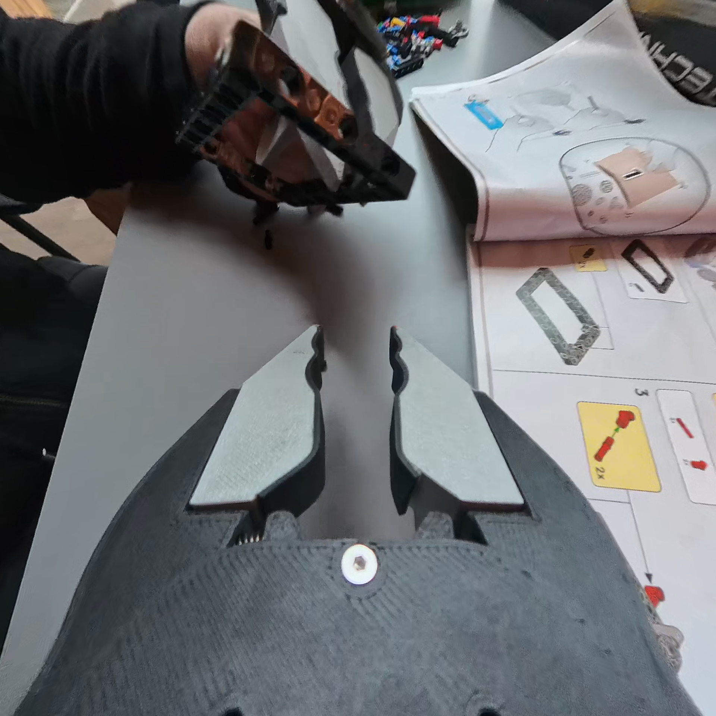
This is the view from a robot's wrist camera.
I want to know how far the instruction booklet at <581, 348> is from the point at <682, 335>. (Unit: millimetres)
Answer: 57 mm.
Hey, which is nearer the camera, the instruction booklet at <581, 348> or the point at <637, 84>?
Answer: The instruction booklet at <581, 348>.
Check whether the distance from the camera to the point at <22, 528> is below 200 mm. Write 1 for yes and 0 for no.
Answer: 0
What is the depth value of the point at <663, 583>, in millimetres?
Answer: 129 mm.
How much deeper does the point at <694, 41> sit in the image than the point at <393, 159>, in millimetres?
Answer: 139 mm.
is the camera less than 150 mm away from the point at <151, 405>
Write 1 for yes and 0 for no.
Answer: 0
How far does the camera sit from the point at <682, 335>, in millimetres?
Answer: 173 mm.
